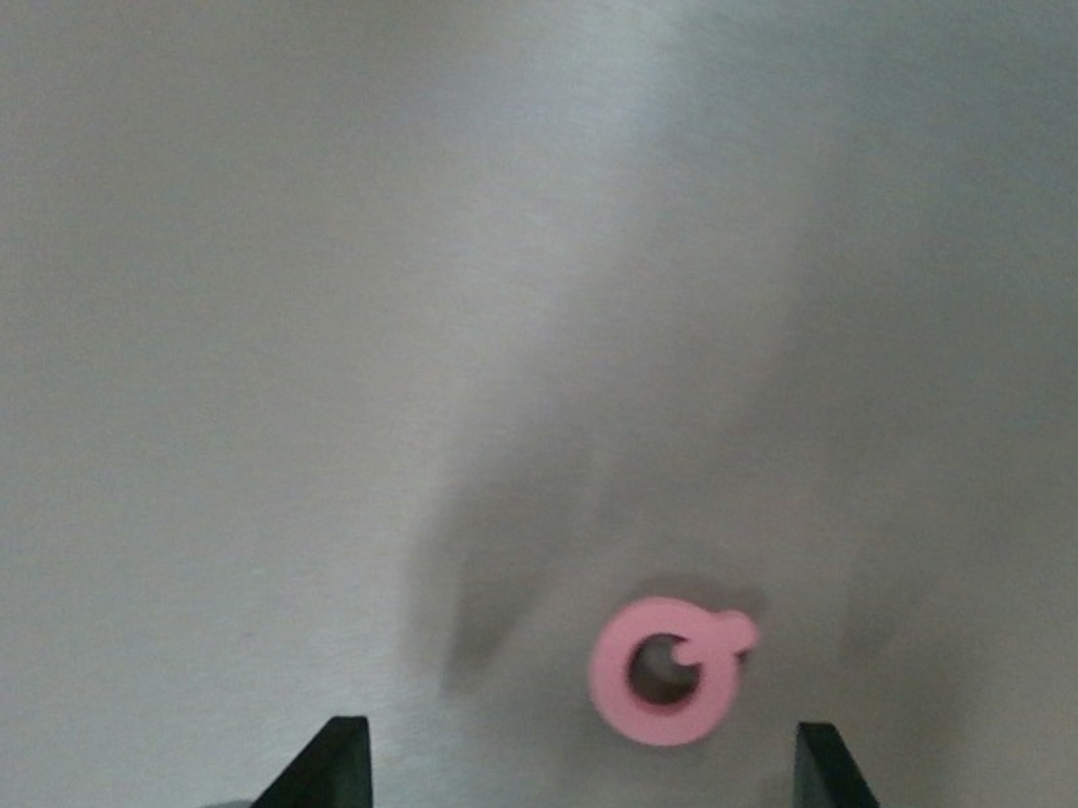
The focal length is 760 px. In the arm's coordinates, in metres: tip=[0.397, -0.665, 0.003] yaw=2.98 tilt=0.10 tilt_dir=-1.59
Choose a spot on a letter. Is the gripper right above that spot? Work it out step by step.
Letter: pixel (668, 676)
Spot straight below the gripper: (588, 742)
Gap right in the image ≈ 0.019 m
Gap up in the image ≈ 0.015 m
Image right, in the arm's axes = (cos(yaw), sin(yaw)) = (cos(2.98), sin(2.98)) = (-0.987, 0.161)
Image up, in the arm's axes = (-sin(yaw), cos(yaw)) = (-0.161, -0.987)
Move = gap right · image right + gap up · image up = 0.019 · (-0.987, 0.161) + 0.015 · (-0.161, -0.987) = (-0.021, -0.012) m
New position = tip + move = (0.397, -0.665) + (-0.021, -0.012) = (0.376, -0.677) m
Distance to move = √((-0.021)² + (-0.012)²) = 0.024 m
Lined up (within 0.02 m)? 0.024 ≥ 0.02, so no
